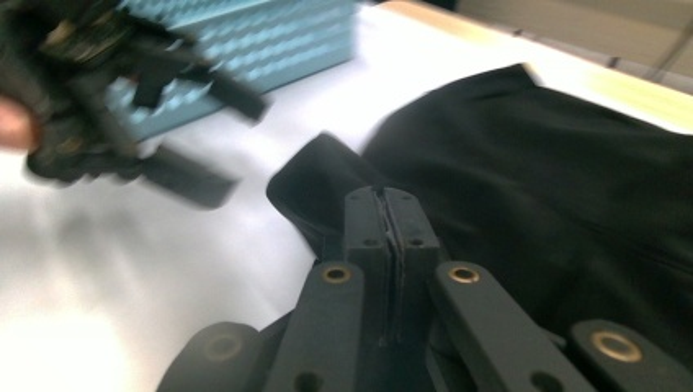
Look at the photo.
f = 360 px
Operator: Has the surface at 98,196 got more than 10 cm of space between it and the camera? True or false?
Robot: true
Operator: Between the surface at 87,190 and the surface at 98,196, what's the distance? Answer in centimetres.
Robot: 1.5 cm
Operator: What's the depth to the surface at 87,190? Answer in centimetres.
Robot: 26.4 cm
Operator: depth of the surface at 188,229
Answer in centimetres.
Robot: 23.2 cm
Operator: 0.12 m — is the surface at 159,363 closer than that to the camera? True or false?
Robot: false
